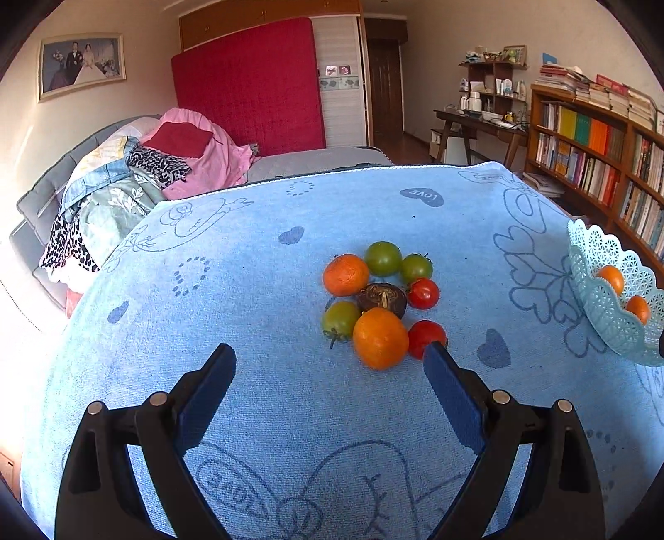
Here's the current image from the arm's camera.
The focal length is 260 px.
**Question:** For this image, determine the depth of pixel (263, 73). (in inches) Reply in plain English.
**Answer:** In camera coordinates, pixel (263, 73) has a depth of 86.4 in.

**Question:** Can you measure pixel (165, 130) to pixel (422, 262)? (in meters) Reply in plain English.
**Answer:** A straight line from pixel (165, 130) to pixel (422, 262) would be 1.945 m long.

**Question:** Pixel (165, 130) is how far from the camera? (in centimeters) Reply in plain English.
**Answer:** The estimated depth of pixel (165, 130) from the camera is 132.1 cm.

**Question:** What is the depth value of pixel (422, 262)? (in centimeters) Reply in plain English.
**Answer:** From the lens, pixel (422, 262) is about 21.8 cm away.

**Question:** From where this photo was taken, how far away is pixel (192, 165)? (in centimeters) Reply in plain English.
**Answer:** The depth of pixel (192, 165) is 115.6 cm.

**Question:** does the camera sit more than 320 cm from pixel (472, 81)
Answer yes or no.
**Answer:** No

